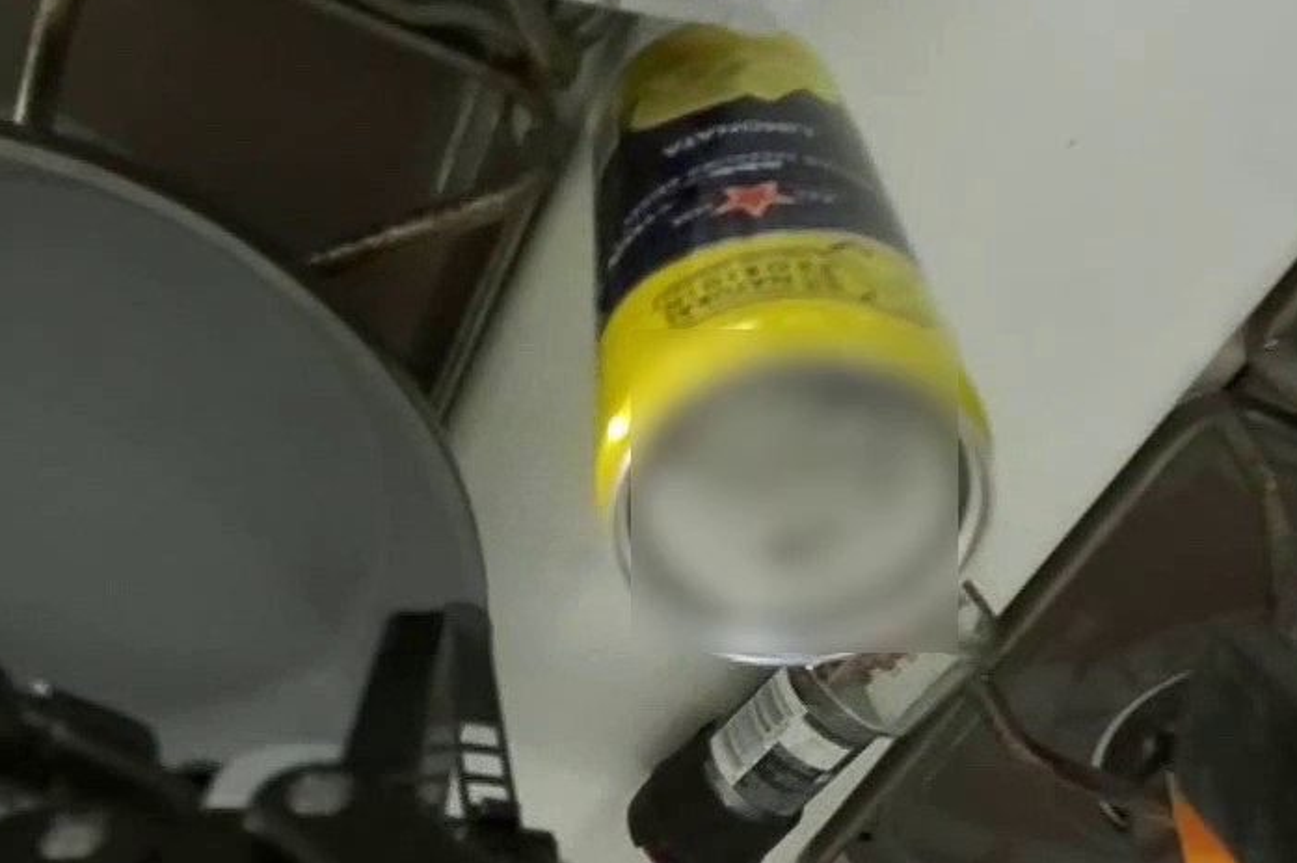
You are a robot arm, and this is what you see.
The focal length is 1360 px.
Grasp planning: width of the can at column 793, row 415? 5.2 centimeters
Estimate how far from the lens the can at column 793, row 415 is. 19.0 centimeters
